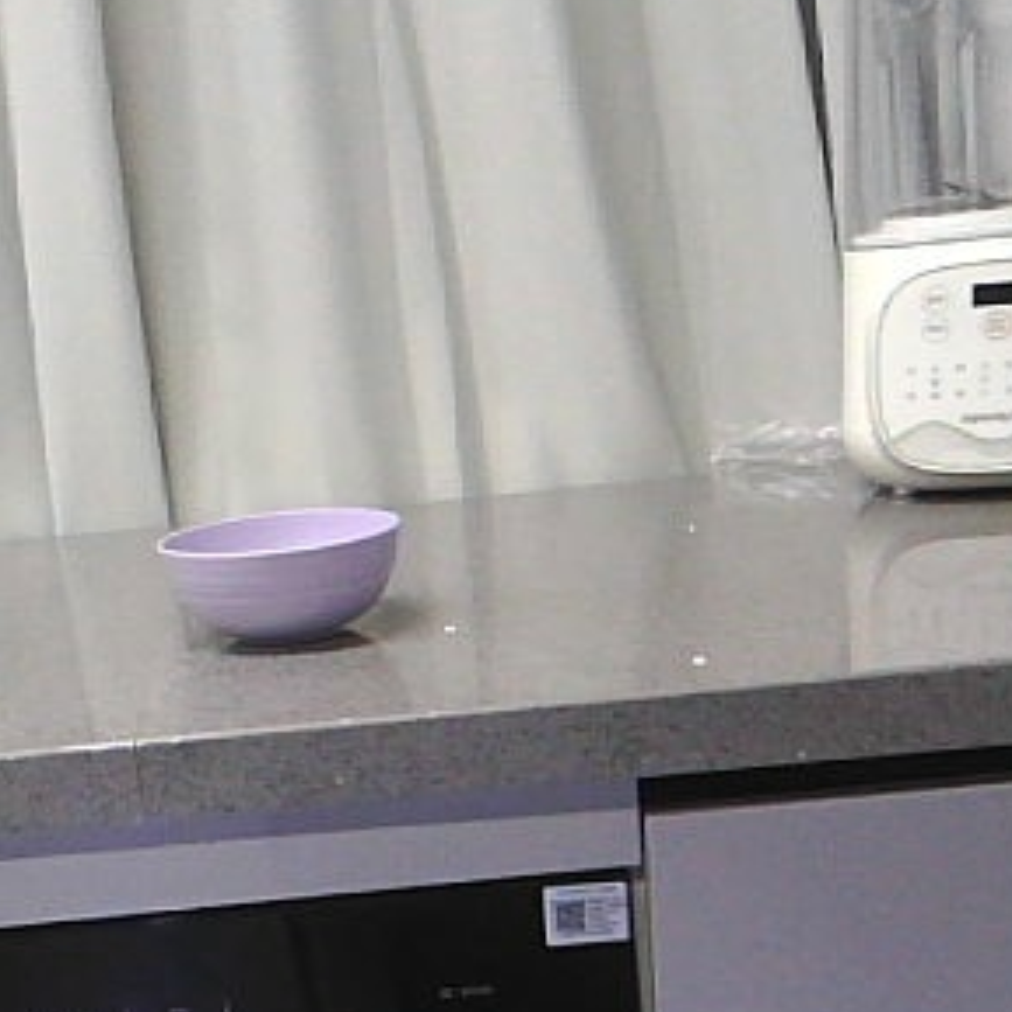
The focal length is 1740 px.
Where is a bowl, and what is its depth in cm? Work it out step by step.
Location: (278, 572)
Edges: (174, 593), (393, 566)
Span in pixels = √((393 - 174)² + (593 - 566)²) = 221 px
Real span ≈ 11.9 cm
Distance from the camera = focal length · real span / span in pixels = 1740 · 11.9 / 221 = 93.7 cm
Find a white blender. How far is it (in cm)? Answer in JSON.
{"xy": [1003, 260], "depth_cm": 110.9}
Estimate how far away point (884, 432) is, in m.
1.160
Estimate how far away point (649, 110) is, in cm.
133.3
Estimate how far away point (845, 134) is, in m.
1.307
